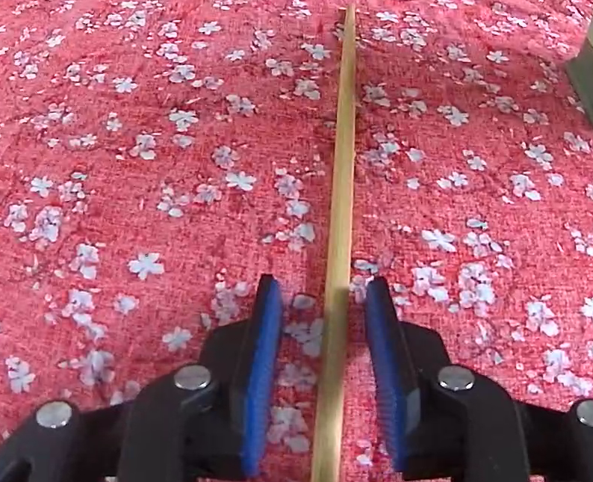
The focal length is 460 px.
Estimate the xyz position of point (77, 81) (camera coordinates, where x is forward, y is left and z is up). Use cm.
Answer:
(19.2, 10.6, 7.3)

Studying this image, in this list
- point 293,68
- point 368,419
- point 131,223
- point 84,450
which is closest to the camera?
point 84,450

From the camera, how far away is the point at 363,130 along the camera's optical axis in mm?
170

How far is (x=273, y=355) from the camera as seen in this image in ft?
0.323

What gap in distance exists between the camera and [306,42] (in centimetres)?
20.1

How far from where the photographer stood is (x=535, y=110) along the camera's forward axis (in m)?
0.178

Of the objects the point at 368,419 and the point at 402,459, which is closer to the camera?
the point at 402,459

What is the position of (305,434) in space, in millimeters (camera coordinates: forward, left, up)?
(114, -2, -51)

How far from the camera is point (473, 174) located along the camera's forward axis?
0.158 meters

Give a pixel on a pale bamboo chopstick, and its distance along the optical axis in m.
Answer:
[340,172], 0.154 m

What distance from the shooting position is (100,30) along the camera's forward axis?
0.697 feet

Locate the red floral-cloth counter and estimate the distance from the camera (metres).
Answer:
(25, 158), 0.165 metres

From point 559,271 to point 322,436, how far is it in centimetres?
9.3

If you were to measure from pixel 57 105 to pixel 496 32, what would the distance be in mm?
223

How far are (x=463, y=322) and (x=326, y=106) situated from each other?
100 mm

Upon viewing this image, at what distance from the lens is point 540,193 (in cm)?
15.3

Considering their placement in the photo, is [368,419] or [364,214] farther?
[364,214]

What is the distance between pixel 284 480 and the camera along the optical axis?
107 mm

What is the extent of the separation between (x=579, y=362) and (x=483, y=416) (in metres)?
0.078
